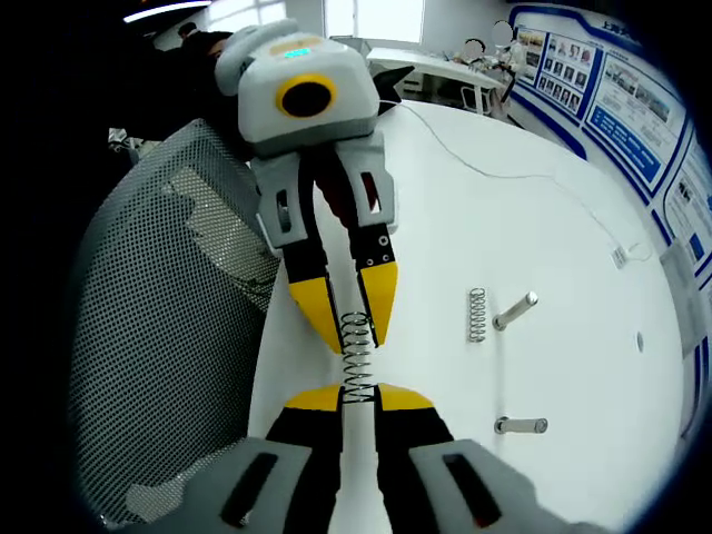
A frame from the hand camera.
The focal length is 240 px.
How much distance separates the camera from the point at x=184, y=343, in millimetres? I'd estimate 149 millimetres.
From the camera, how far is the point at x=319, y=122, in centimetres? The depth is 10.4 centimetres.
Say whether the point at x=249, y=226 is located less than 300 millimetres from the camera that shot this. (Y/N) Y.
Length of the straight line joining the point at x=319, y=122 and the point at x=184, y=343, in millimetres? Best guess: 190 millimetres.
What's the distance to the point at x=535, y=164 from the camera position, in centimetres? I'd estimate 38.5 centimetres.
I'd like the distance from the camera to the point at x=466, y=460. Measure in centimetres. Around 4.4 centimetres.
